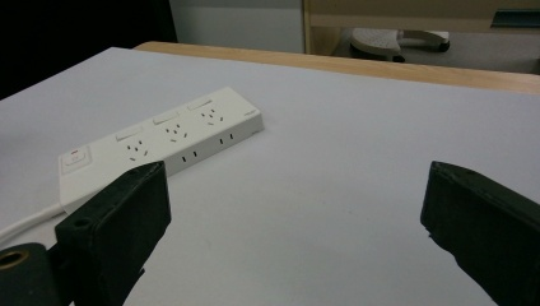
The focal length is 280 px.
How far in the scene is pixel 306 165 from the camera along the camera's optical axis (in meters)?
0.277

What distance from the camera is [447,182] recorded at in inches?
3.19

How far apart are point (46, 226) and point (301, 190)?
24.0 centimetres

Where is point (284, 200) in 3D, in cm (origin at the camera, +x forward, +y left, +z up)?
(24.6, -1.4, -4.2)

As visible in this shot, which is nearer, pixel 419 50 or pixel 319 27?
pixel 319 27

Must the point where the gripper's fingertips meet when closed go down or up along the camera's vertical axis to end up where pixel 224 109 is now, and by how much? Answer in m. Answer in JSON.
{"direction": "up", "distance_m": 0.061}

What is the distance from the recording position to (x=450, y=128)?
0.292m

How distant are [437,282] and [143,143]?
28.8cm

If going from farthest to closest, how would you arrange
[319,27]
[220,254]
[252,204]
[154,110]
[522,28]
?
[319,27] → [522,28] → [154,110] → [252,204] → [220,254]

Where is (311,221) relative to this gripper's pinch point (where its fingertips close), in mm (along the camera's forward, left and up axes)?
(115, -26, -47)

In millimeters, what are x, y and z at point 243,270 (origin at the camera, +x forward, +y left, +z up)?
(203, 18, -86)

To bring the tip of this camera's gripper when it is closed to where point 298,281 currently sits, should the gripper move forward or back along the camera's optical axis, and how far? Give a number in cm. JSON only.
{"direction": "forward", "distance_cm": 8.0}

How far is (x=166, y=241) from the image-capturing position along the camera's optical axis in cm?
22.9

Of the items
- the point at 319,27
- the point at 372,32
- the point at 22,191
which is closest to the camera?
the point at 22,191

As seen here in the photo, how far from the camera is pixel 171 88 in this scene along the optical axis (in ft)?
1.443

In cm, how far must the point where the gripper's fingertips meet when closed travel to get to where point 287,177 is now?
15.6

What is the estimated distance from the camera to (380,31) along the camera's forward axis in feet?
5.799

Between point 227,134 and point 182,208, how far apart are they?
0.304 ft

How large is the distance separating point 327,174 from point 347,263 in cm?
8.9

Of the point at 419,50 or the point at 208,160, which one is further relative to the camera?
the point at 419,50

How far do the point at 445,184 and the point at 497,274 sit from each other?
0.026m

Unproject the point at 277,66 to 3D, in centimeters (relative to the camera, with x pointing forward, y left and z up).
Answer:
(45.1, -1.3, 14.2)

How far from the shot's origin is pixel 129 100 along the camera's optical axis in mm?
428

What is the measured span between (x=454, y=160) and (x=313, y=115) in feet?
0.502

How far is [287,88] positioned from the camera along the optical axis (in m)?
0.394

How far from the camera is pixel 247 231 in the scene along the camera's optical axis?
8.96 inches

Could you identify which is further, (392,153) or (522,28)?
(522,28)
